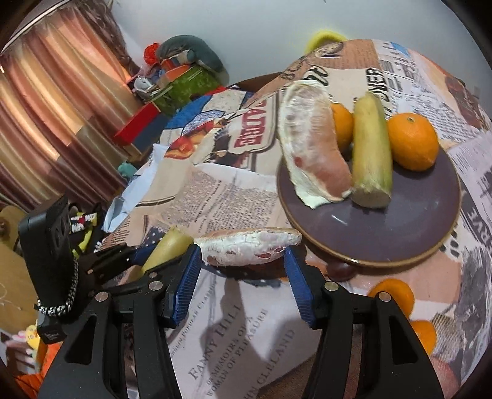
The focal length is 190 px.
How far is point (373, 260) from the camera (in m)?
0.102
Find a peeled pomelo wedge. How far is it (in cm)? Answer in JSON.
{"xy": [248, 246], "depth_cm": 12.5}
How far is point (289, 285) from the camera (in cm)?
13.5
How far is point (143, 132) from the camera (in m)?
0.886
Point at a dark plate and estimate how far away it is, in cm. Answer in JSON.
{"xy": [383, 234], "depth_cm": 11.7}
